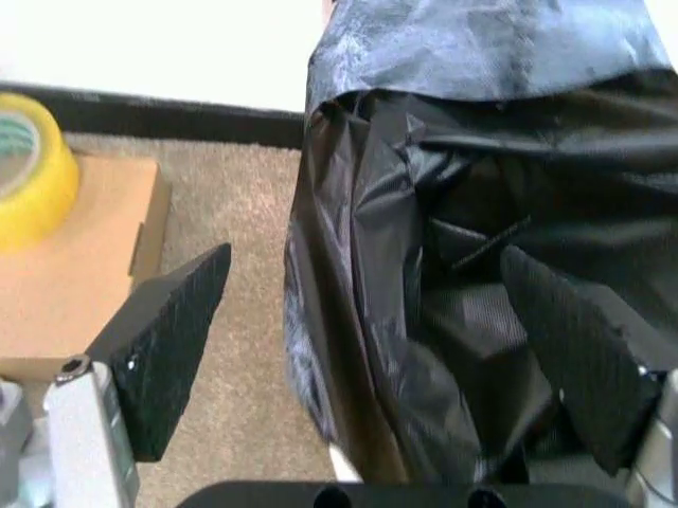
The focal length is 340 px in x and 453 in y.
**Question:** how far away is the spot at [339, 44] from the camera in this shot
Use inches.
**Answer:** The depth is 7.2 inches.

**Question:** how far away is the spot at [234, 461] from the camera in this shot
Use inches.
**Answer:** The depth is 13.7 inches.

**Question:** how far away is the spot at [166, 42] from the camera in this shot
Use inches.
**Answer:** The depth is 15.8 inches.

